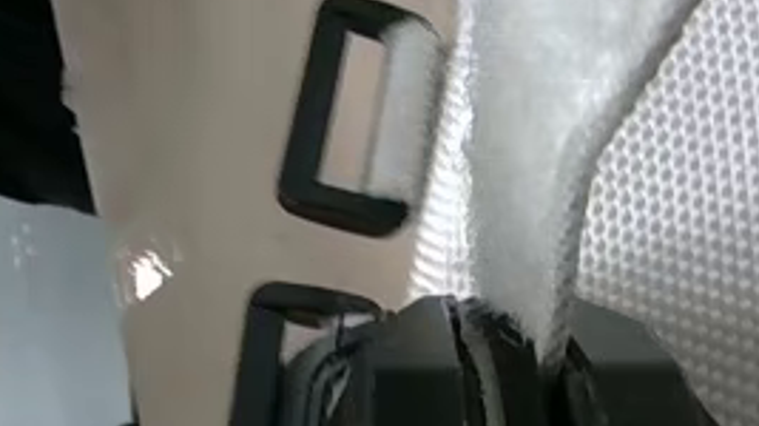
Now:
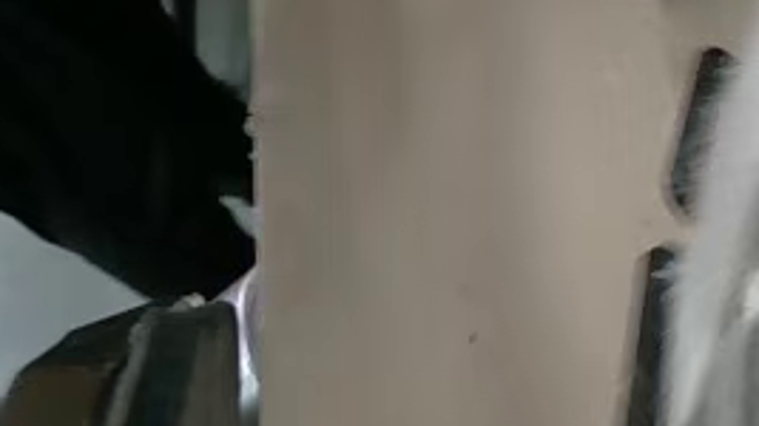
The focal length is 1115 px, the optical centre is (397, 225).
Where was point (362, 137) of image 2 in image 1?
[162, 84]
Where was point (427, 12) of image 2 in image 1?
out of view
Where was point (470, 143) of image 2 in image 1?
[257, 68]
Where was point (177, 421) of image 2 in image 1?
on the gripper
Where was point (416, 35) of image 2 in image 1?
out of view
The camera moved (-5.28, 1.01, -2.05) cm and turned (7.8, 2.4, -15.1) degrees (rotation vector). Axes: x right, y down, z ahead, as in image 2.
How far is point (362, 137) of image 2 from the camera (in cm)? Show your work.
In image 1: (162, 84)
Lens distortion: small
With the camera's turn undone = (162, 84) rotated by (-7.8, -2.4, 15.1) degrees = (141, 172)
Shift in x = 141 - 362 = -221 px
Pixels from centre = 141 - 397 = -256 px
Depth = (focal length · move right - pixels from centre · move ahead) / shift = (1115 · (-5.28) - (-256) · (-2.05)) / (-221) = (-5887.2 - 524.8) / (-221) = -6412 / (-221) = 29.0 cm
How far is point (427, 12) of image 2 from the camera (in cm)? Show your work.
In image 1: out of view, so can't triangulate
Depth ≈ 29.3 cm
